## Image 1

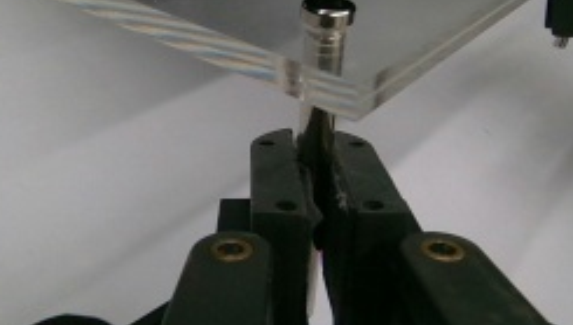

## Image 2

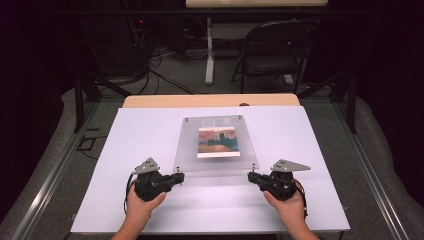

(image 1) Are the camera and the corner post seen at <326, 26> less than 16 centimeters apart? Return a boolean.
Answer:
True
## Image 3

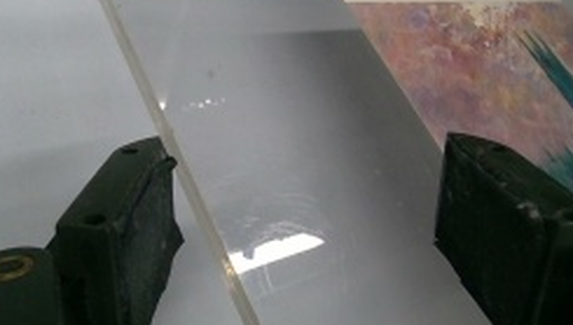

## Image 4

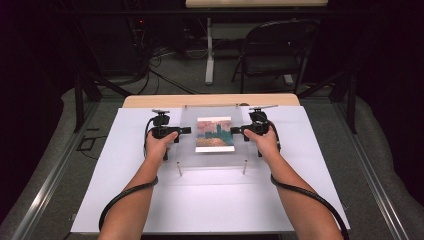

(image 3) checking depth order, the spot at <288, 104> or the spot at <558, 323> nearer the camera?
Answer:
The spot at <558, 323>.
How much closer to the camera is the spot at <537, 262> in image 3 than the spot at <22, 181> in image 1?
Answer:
10.2 centimeters.
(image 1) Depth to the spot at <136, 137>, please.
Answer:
20.6 centimeters.
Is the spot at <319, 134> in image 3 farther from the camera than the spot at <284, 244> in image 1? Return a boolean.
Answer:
True
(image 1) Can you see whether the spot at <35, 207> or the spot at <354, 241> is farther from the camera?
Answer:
The spot at <35, 207>.
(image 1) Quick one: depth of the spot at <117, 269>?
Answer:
16.9 centimeters.
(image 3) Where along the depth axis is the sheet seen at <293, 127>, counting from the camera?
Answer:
15.7 centimeters.
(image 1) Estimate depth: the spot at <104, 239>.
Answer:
17.4 centimeters.
